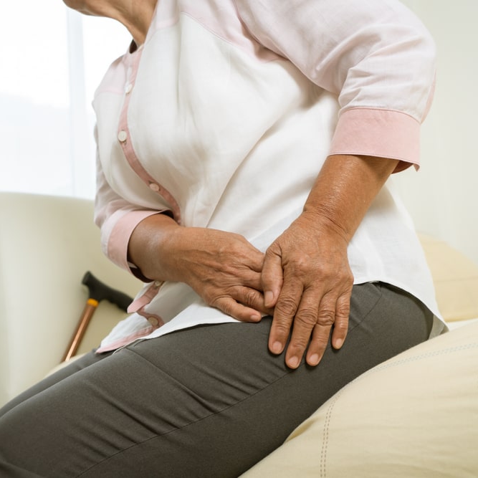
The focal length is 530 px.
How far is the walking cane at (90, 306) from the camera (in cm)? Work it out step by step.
Endpoints: (109, 286), (62, 361)
True size ≈ 28.8 cm
Size in pixels = √((109 - 62)² + (361 - 286)²) = 89 px
Distance from the camera = focal length × true size / size in pixels = 530 × 28.8 / 89 = 171.5 cm
